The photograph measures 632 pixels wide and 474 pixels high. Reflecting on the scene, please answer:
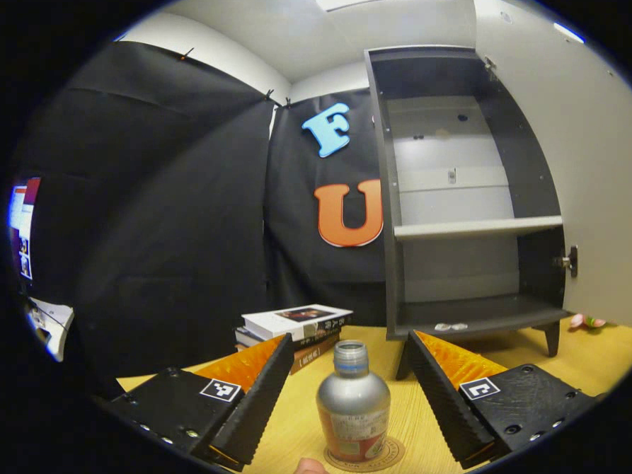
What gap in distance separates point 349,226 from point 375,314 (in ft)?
1.248

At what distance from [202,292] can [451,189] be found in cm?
90.7

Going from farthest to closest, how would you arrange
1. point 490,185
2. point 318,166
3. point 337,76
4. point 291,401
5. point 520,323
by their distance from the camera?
point 337,76 > point 318,166 > point 490,185 > point 291,401 > point 520,323

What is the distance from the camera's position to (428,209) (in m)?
0.553

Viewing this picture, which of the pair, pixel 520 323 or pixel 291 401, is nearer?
pixel 520 323

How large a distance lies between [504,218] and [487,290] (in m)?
0.230

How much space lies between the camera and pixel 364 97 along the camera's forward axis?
0.951 meters

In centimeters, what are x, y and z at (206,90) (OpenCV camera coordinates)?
(-55.8, -75.7, 75.6)

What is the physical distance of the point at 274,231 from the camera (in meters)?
0.968

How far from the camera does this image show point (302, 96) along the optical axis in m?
1.710

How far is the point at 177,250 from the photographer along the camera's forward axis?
0.707 m

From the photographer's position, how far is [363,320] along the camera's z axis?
77.4 cm

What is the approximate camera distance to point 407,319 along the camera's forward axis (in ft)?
1.303

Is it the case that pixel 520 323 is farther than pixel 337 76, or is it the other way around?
pixel 337 76

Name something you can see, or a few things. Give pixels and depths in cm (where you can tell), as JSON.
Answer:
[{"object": "silver bottle", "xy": [353, 404]}, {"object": "round coaster", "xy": [389, 455]}, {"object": "dark cabinet", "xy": [463, 199], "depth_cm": 51.1}, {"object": "cabinet leg", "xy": [552, 338]}]

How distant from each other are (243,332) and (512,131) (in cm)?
86.2

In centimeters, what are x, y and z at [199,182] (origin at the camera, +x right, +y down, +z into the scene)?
(-46.6, -23.8, 78.8)

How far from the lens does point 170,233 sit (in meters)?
0.695
